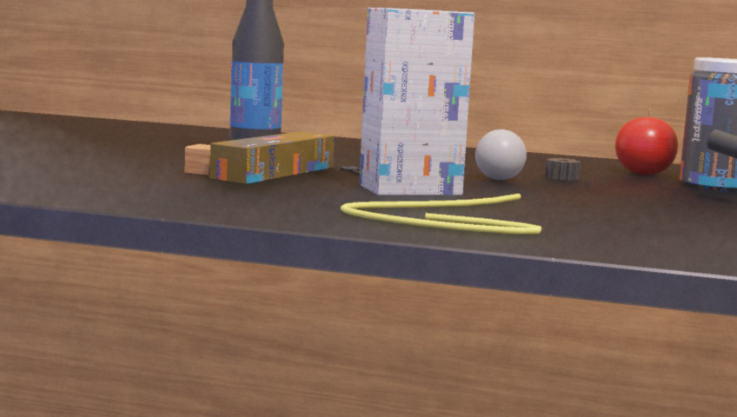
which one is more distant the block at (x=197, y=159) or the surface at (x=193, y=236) The block at (x=197, y=159)
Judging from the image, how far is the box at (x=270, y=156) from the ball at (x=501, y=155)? 253 millimeters
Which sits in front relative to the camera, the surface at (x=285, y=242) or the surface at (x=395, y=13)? The surface at (x=285, y=242)
